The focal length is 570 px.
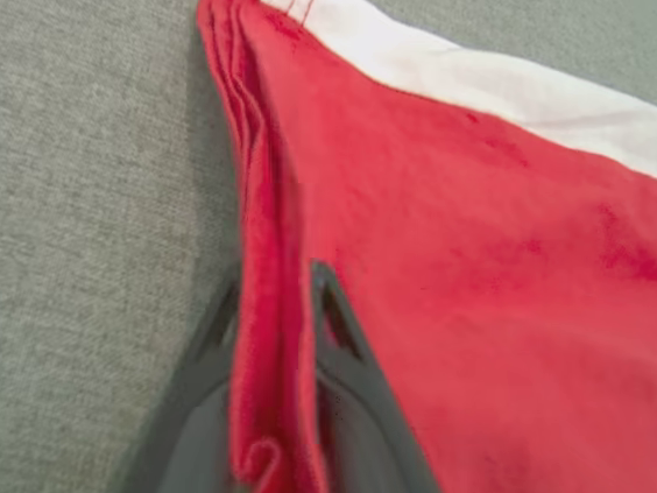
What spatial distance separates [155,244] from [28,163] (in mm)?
31

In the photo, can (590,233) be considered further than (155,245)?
Yes

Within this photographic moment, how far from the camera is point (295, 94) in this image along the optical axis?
0.134m

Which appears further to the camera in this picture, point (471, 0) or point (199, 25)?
point (471, 0)

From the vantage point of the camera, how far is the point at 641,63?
288mm

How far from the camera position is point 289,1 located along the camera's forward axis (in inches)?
5.90

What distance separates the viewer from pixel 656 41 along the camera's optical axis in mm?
320

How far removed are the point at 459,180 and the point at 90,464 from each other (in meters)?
0.108

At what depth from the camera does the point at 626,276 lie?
0.173 metres

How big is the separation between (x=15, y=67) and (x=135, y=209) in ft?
0.138

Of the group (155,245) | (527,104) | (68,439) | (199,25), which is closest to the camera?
(68,439)

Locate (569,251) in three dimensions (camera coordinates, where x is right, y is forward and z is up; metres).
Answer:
(0.064, 0.160, -0.001)

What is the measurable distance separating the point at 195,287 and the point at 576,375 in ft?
0.301

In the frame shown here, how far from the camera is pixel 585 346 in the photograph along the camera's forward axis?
14.4 centimetres

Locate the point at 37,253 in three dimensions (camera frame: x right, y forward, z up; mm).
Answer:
(-57, 106, -1)

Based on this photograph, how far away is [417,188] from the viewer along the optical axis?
14.3cm

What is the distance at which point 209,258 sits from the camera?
0.124 meters
